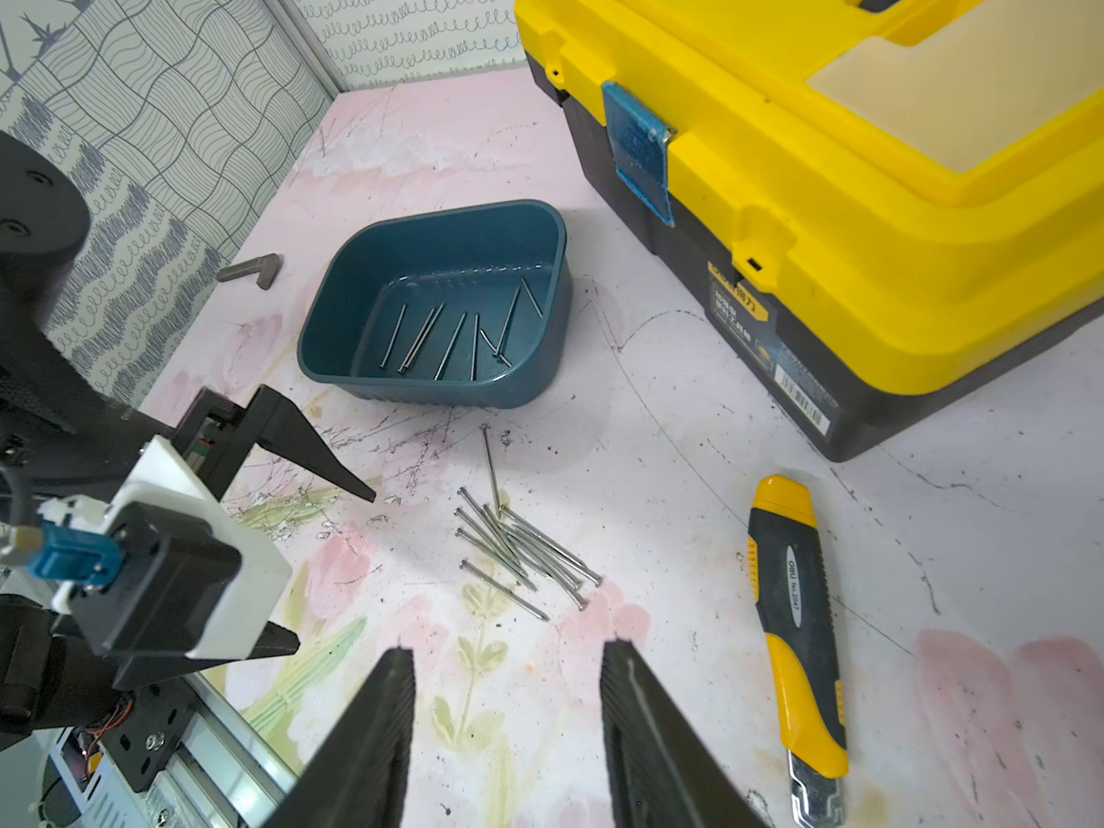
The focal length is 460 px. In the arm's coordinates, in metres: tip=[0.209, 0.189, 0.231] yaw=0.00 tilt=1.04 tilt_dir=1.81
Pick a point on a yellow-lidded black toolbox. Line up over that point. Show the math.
Yellow-lidded black toolbox: pixel (892, 176)
Where the gripper would land: (642, 687)
Offset right in the picture ≈ 0.120 m
Offset up in the picture ≈ 0.130 m
Picture right, in the arm's axes = (cos(yaw), sin(yaw)) = (cos(0.00), sin(0.00)) = (1.000, 0.000)
Picture up, in the arm's axes = (-sin(yaw), cos(yaw)) = (0.000, 1.000)
Move = offset right × picture right + offset up × picture up = 0.120 × (1.000, 0.000) + 0.130 × (0.000, 1.000) = (0.120, 0.130) m
Target = tip + move = (0.209, 0.189) + (0.120, 0.130) = (0.329, 0.319) m
Length of the move = √(0.120² + 0.130²) = 0.177 m
Lined up before moving (within 0.02 m)? 0.177 ≥ 0.02, so no
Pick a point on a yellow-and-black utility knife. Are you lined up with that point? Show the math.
Yellow-and-black utility knife: pixel (786, 570)
Where the gripper would land: (642, 687)
Offset right in the picture ≈ 0.086 m
Offset up in the picture ≈ 0.051 m
Picture right, in the arm's axes = (cos(yaw), sin(yaw)) = (cos(0.00), sin(0.00)) = (1.000, 0.000)
Picture up, in the arm's axes = (-sin(yaw), cos(yaw)) = (0.000, 1.000)
Move = offset right × picture right + offset up × picture up = 0.086 × (1.000, 0.000) + 0.051 × (0.000, 1.000) = (0.086, 0.051) m
Target = tip + move = (0.209, 0.189) + (0.086, 0.051) = (0.295, 0.240) m
Length of the move = √(0.086² + 0.051²) = 0.100 m
Lined up (within 0.02 m)? 0.100 ≥ 0.02, so no
